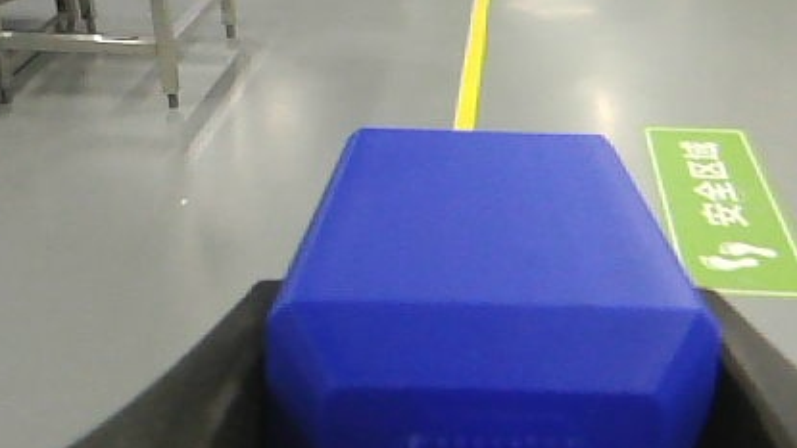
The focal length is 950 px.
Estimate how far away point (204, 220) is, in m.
2.104
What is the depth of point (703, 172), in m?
2.367
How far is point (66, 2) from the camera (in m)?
3.055
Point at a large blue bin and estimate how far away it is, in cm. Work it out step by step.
Position in the image: (488, 320)
Endpoints: (267, 371), (717, 362)
Size in pixels = sqrt((717 - 267)^2 + (371 - 362)^2) = 450 px
Physical size: about 4.4 cm
Depth = focal length * physical size / size in pixels = 950 * 4.4 / 450 = 9.3 cm
